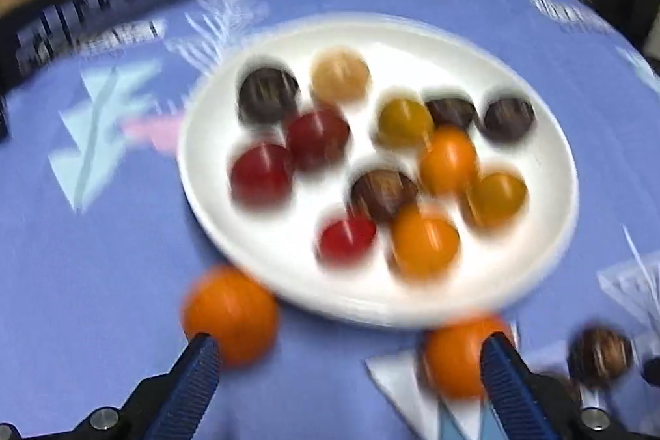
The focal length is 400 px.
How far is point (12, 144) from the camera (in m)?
0.26
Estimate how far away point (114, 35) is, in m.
0.34
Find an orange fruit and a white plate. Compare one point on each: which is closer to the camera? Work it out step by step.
Orange fruit: at (230, 307), depth ~ 16.3 cm
White plate: at (407, 55), depth ~ 30.7 cm
Depths: 16.3 < 30.7
Closer: orange fruit
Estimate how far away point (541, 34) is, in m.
0.38
